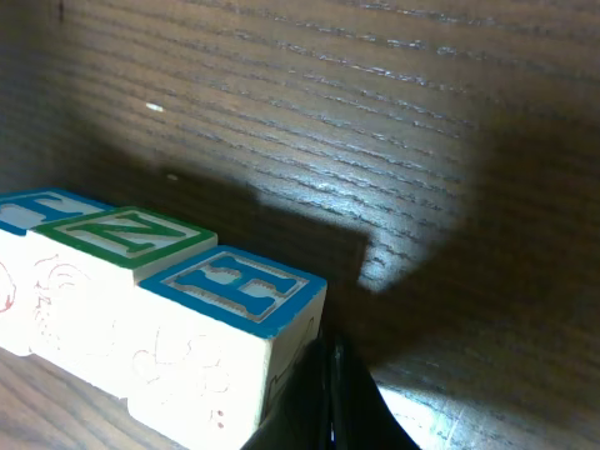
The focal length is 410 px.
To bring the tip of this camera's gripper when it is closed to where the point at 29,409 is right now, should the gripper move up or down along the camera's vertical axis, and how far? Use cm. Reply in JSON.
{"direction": "down", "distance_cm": 3.5}

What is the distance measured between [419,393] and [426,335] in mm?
14

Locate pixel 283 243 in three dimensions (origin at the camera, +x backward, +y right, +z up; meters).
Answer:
(-0.095, -0.004, -0.004)

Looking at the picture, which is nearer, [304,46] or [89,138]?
[304,46]

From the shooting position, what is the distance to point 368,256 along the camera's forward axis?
87 millimetres

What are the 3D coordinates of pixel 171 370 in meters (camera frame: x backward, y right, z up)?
(-0.078, -0.024, -0.028)

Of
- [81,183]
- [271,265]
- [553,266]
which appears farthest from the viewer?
[81,183]

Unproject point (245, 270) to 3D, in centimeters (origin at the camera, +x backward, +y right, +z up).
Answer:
(-9.1, -1.2, -1.0)

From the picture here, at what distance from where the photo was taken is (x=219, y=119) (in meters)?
0.094

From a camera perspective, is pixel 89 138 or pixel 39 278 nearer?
pixel 39 278

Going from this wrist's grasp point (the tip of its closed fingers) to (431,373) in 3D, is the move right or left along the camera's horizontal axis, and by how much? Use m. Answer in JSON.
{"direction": "right", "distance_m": 0.023}

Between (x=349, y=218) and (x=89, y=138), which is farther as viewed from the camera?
(x=89, y=138)

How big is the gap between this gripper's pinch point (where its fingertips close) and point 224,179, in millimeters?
51

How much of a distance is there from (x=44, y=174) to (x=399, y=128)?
10.4cm

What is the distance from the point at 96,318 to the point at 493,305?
0.079m

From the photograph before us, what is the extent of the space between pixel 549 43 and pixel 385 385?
0.076 metres

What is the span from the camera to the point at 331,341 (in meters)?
0.091

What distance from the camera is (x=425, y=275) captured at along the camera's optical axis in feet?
0.270

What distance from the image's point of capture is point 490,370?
3.19 inches

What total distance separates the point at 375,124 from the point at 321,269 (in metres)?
0.034

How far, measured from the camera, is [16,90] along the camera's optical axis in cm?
11.9

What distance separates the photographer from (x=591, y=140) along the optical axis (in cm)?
6.5

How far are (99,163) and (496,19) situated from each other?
0.330ft

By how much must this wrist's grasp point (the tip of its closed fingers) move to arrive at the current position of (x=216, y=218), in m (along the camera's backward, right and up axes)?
(-0.006, -0.025, 0.036)

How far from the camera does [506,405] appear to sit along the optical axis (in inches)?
3.20

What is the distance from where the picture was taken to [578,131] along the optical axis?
0.066 meters

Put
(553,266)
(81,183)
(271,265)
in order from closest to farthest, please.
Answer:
(553,266), (271,265), (81,183)
